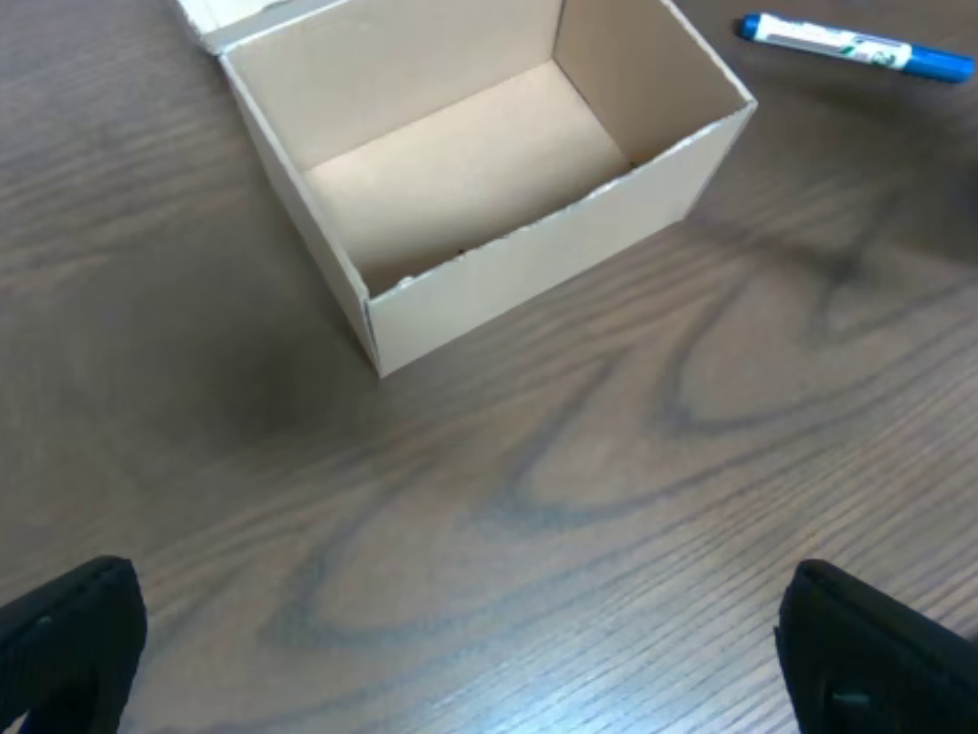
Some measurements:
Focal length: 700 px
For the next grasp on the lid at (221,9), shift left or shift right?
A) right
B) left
B
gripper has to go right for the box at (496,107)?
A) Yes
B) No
A
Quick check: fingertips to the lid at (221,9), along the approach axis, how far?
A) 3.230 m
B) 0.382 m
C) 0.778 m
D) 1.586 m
B
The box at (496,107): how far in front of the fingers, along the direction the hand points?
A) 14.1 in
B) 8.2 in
A
